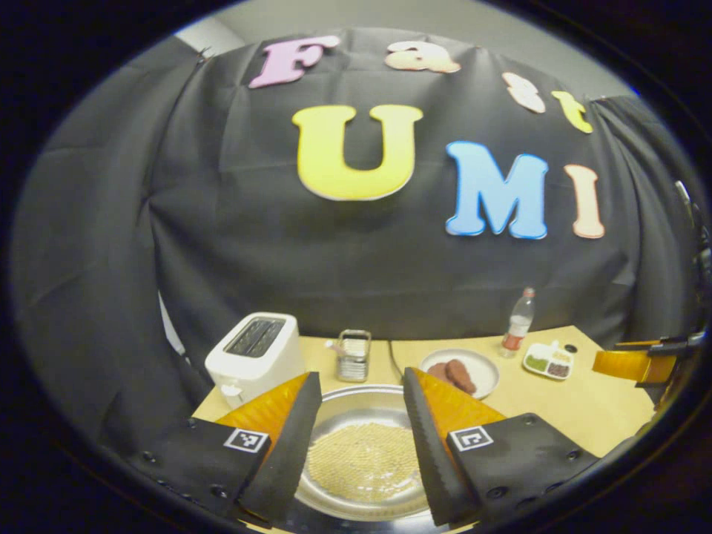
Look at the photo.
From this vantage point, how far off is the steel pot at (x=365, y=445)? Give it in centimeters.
Approximately 29.8 centimeters.

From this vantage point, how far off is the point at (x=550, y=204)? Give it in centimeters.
Approximately 54.8 centimeters.

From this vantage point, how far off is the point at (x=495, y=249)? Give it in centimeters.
Approximately 61.0 centimeters.

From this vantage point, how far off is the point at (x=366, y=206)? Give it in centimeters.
Approximately 59.8 centimeters.

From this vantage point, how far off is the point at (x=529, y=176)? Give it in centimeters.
Approximately 53.7 centimeters.

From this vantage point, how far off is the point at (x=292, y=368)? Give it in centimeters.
Approximately 46.6 centimeters.

